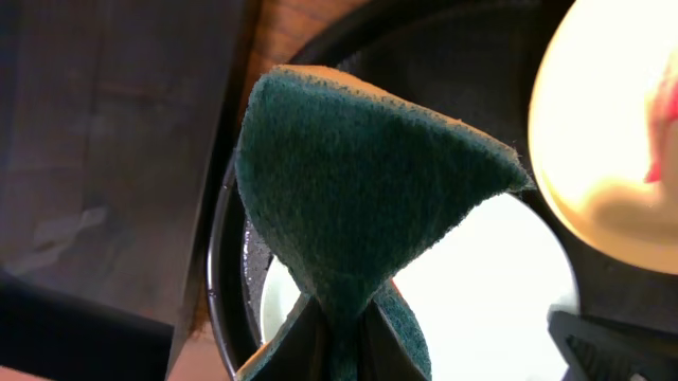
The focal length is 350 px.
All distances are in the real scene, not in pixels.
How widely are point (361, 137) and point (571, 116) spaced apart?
0.582ft

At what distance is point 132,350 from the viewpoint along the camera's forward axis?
0.780ft

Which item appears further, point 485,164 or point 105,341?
point 105,341

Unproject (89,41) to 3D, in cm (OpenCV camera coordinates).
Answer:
(-15.4, -9.2, 20.8)

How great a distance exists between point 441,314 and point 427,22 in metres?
0.18

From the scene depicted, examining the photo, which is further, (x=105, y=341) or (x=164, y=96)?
(x=105, y=341)

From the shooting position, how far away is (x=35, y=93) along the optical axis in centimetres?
21.6

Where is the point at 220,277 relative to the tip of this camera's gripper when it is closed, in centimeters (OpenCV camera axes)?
(-7.4, 2.0, 11.8)

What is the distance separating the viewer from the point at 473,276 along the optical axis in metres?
0.22

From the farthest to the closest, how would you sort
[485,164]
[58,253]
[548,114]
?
[58,253] → [548,114] → [485,164]

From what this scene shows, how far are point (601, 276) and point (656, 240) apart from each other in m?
0.04

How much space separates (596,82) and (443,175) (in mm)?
175

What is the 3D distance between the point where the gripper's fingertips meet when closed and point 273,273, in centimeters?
13.1

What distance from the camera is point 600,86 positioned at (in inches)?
7.61

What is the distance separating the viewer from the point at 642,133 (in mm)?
197

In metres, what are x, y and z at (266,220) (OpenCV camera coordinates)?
(-0.019, 0.007, 0.086)

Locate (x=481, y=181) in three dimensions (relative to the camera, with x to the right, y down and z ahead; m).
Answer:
(0.033, -0.002, 0.081)

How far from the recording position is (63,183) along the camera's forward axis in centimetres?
22.6

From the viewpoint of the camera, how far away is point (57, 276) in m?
0.24

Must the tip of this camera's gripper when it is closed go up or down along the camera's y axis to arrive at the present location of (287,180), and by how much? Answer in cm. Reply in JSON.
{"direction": "up", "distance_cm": 3.6}

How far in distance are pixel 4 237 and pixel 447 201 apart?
301 millimetres

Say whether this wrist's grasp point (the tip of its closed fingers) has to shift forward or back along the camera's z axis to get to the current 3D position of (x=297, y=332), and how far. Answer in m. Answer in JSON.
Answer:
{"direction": "back", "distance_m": 0.025}

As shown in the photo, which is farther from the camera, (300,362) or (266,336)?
(266,336)

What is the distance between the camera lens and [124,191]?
0.23 m

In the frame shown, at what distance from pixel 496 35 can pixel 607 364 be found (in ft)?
0.63

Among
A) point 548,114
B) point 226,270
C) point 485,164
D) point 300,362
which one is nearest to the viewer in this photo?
point 300,362

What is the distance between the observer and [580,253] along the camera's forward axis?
0.704 feet
